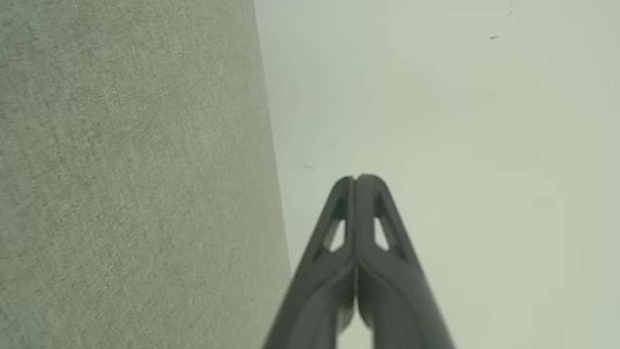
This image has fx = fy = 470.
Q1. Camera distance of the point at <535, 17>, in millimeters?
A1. 486 millimetres

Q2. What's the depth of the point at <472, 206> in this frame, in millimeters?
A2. 575 millimetres

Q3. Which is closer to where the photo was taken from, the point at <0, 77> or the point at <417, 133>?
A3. the point at <0, 77>

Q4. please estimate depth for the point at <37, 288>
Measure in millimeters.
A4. 181 millimetres

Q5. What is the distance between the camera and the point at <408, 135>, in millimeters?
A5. 555 millimetres

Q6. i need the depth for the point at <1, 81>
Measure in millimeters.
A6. 166 millimetres

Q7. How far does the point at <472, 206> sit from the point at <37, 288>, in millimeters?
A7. 501 millimetres

